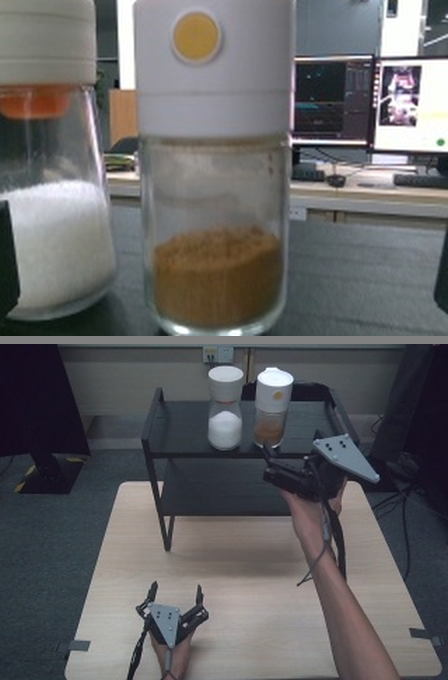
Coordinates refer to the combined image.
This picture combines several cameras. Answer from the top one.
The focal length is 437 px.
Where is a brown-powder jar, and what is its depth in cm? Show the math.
Position in the image: (216, 160)
Opposite edges: (139, 167), (291, 167)
Size in pixels = 291 - 139 = 152 px
Real size ≈ 6.0 cm
Distance = focal length × real size / size in pixels = 437 × 6.0 / 152 = 17.2 cm
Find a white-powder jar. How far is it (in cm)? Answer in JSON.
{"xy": [35, 148], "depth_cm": 19.1}
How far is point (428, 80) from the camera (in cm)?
150.3
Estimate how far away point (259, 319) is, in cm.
17.7
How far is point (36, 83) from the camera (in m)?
0.184
